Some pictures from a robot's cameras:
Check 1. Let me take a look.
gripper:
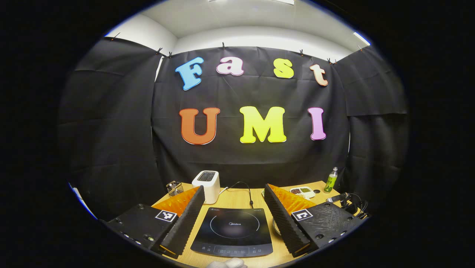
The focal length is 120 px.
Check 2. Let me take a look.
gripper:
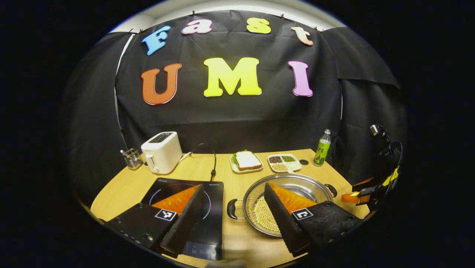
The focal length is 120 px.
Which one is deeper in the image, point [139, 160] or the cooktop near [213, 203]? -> Point [139, 160]
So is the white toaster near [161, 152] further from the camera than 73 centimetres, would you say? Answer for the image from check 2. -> No
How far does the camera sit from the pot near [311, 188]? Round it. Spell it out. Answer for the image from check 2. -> Twenty-nine centimetres
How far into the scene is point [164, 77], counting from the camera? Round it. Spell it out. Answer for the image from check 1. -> Seventy-six centimetres
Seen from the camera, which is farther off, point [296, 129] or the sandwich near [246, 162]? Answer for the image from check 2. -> Point [296, 129]
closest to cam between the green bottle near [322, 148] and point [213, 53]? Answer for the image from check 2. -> The green bottle near [322, 148]
